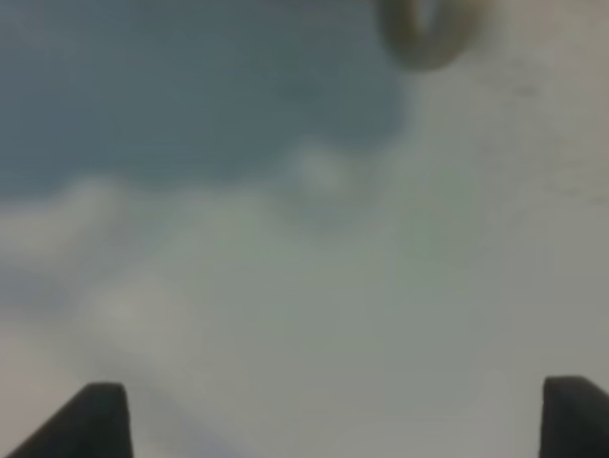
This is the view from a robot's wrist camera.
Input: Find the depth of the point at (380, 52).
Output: Approximately 23.0 centimeters
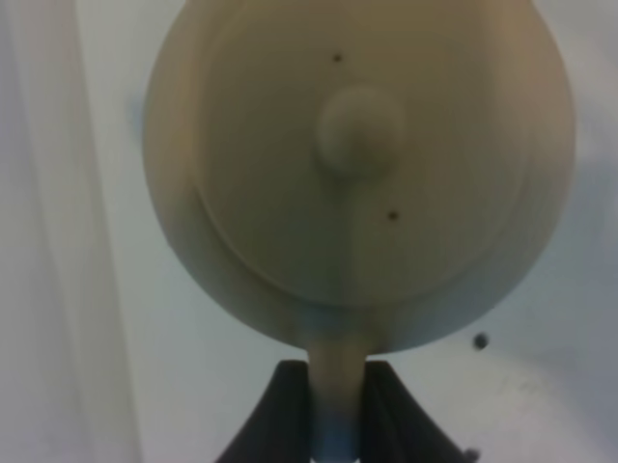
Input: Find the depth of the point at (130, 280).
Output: Approximately 27.0 centimeters
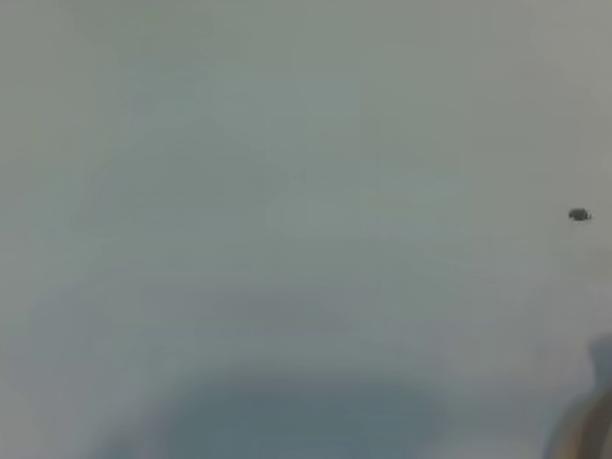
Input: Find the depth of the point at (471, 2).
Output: Approximately 54.2 centimeters
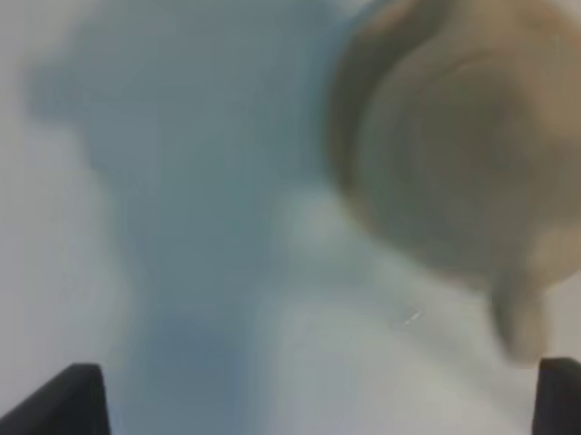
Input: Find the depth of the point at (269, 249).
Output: Approximately 27.4 centimeters
